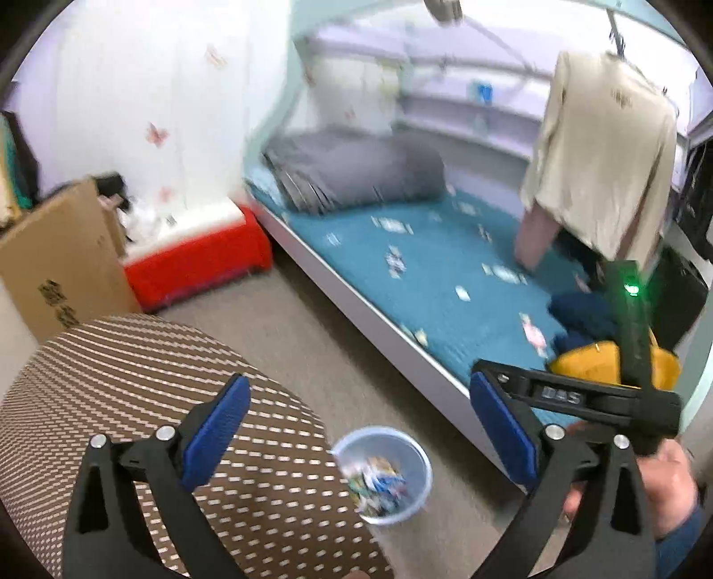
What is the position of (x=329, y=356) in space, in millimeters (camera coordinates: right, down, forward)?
(-120, 247, 1116)

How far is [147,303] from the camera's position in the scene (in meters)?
1.076

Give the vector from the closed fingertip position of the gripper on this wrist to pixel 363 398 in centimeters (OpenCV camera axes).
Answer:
(1.7, 34.1, 84.0)

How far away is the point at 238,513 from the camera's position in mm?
134

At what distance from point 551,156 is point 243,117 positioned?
58.11 inches

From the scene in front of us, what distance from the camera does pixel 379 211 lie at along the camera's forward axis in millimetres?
1238

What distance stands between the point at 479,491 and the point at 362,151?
147.1 centimetres

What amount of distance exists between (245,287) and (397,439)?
1150 millimetres

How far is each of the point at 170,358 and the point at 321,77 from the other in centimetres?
175.0

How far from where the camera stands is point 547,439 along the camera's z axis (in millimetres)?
60

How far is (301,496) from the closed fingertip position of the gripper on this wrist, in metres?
0.115

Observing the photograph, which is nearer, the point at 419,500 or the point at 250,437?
the point at 250,437

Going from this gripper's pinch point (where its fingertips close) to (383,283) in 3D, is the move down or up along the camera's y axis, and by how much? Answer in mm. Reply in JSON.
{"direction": "up", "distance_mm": 75}

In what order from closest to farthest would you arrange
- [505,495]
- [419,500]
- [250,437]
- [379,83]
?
[250,437] → [419,500] → [505,495] → [379,83]

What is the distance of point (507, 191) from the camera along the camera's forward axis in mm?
1382

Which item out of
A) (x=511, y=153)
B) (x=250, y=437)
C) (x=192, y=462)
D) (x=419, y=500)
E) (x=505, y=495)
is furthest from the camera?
(x=511, y=153)

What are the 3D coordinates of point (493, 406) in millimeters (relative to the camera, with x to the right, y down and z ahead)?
(51, 42, 89)

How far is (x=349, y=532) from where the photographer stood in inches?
5.25

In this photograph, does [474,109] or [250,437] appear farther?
[474,109]

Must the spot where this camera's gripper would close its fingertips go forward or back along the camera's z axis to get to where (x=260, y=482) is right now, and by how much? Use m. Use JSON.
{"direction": "forward", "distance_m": 0.026}

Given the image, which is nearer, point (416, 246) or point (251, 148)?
point (416, 246)

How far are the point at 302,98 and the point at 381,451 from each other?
179.1 centimetres

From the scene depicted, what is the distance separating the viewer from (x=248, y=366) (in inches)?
9.27

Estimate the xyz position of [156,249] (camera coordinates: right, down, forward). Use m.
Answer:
(-0.965, -0.226, 1.029)

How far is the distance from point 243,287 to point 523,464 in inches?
59.79

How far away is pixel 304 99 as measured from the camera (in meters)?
1.317

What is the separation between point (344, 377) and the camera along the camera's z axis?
1041 millimetres
